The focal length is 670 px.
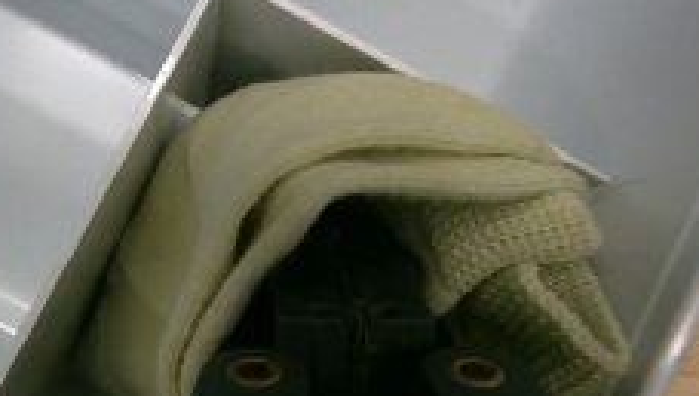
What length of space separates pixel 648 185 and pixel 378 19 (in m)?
0.08

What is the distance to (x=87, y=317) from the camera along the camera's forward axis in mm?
97

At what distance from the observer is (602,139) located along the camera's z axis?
105 mm

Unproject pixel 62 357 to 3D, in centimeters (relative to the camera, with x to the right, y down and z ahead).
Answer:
(-4.3, 2.4, 9.5)

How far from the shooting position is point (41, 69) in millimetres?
133

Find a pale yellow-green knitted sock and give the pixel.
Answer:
(354,179)

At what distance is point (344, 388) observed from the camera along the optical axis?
0.247 ft

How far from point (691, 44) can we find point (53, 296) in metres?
0.09

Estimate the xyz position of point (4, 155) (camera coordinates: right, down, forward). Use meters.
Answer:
(-0.071, -0.009, 0.130)

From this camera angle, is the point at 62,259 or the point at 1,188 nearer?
the point at 62,259

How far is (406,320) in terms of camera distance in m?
0.07

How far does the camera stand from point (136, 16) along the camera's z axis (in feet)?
0.40

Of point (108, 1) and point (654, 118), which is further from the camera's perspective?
point (108, 1)

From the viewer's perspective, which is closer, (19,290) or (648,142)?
(648,142)

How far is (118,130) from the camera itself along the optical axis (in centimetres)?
13.5

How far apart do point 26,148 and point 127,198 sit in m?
0.06

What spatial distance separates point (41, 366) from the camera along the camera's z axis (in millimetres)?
98
